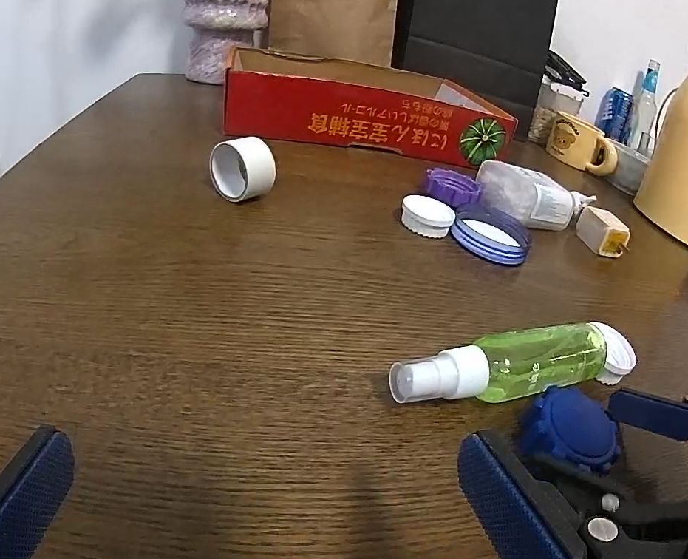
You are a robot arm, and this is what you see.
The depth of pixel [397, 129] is 45.9cm.
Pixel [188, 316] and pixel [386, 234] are 16.0cm apart.
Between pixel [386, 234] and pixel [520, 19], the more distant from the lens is pixel [520, 19].
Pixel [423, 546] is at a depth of 14.1cm.
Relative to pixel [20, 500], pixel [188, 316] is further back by 14.9cm.
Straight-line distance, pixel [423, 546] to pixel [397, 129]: 40.5cm.
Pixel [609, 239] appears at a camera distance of 38.4cm.
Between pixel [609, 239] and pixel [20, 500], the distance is 45.9cm.
